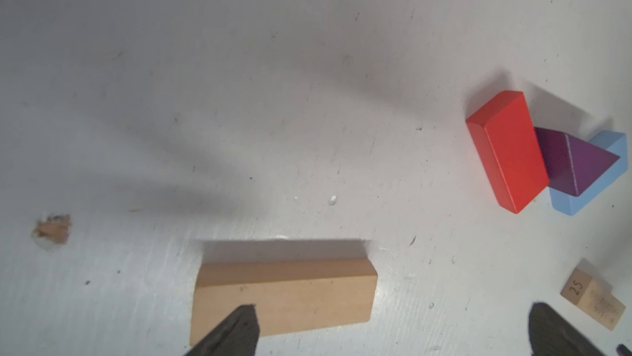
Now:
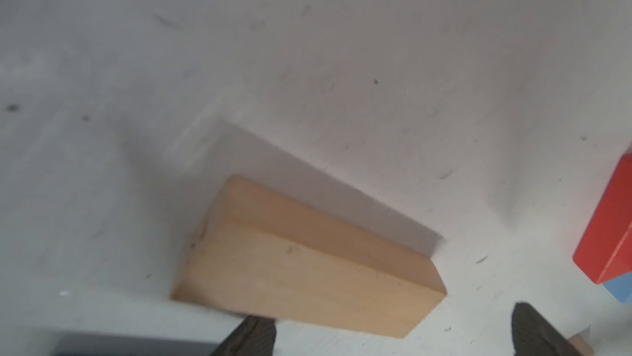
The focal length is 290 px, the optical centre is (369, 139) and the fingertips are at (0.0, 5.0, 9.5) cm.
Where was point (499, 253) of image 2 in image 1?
[424, 230]
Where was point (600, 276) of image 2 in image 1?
[515, 207]
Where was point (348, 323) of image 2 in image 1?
[315, 323]
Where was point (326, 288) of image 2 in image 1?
[281, 304]
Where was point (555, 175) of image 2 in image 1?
[419, 159]
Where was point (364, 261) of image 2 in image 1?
[297, 278]
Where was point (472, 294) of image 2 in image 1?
[428, 268]
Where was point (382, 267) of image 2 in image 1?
[313, 276]
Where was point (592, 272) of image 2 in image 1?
[510, 206]
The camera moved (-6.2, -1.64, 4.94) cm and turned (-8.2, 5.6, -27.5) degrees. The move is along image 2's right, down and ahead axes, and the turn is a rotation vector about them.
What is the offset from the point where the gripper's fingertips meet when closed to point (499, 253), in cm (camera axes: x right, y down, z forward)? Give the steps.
Same point in image 1: (424, 230)
Lens distortion: small
Corrected for the turn = (424, 230) rotated by (8.2, -5.6, 27.5) degrees = (358, 195)
Shift in x = 358 - 499 = -141 px
Pixels from centre = 358 - 369 = -11 px
Depth = (focal length * move right - pixels from centre * move ahead) / shift = (290 * (-6.2) - (-11) * 4.94) / (-141) = (-1798 - (-54.34)) / (-141) = -1743.66 / (-141) = 12.4 cm
Right of the camera: about 5.5 cm
Down from the camera: about 4.5 cm
From the fingertips = (right, down, depth) - fingertips = (5.5, 4.5, 12.4) - (0.0, 5.0, 9.5) = (5.5, -0.5, 2.9) cm
If I closed now, would that point be between the fingertips? no
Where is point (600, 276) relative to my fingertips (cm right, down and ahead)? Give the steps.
Same point in image 1: (515, 207)
Lens distortion: small
Corrected for the turn = (515, 207) rotated by (8.2, -5.6, 27.5) degrees = (443, 213)
Shift in x = 443 - 600 = -157 px
Pixels from centre = 443 - 369 = 74 px
Depth = (focal length * move right - pixels from centre * move ahead) / shift = (290 * (-6.2) - 74 * 4.94) / (-157) = (-1798 - 365.56) / (-157) = -2163.56 / (-157) = 13.8 cm
Right of the camera: about 11.0 cm
Down from the camera: about 6.1 cm
From the fingertips = (right, down, depth) - fingertips = (11.0, 6.1, 13.8) - (0.0, 5.0, 9.5) = (11.0, 1.1, 4.3) cm
If I closed now, would that point be between the fingertips? no
